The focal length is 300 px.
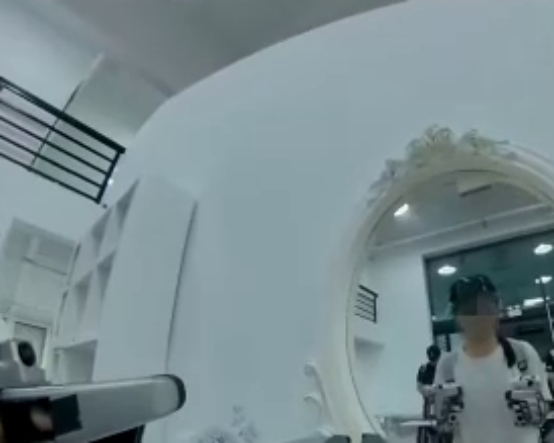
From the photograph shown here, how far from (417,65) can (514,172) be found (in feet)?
1.565

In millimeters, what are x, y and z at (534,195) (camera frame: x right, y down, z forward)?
(426, -67, 406)

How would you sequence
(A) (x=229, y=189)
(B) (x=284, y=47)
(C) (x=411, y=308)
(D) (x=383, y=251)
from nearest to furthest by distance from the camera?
(C) (x=411, y=308) < (D) (x=383, y=251) < (A) (x=229, y=189) < (B) (x=284, y=47)

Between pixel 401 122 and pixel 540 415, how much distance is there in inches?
26.49

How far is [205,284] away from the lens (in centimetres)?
99.9

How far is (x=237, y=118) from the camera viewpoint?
144.4 cm

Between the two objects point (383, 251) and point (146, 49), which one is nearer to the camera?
point (383, 251)

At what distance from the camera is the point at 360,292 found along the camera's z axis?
0.593 meters

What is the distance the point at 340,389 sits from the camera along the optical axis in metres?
0.479

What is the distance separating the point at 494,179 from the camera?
47.3 cm

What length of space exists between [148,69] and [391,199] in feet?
16.967

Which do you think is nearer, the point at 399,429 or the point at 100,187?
the point at 399,429

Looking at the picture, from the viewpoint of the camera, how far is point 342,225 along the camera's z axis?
0.667m

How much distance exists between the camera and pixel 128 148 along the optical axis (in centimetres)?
346.5

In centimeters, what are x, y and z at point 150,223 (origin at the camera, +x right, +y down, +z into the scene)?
(-46.8, -0.2, 116.4)

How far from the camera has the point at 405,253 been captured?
1.834 feet

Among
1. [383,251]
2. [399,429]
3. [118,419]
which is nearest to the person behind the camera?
[118,419]

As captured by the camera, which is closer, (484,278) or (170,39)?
(484,278)

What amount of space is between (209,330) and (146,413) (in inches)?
29.74

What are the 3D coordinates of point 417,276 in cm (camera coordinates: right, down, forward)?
(26.0, 9.7, 52.2)

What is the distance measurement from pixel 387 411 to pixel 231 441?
280 mm

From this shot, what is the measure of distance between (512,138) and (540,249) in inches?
8.80

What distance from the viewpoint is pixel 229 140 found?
1373 mm
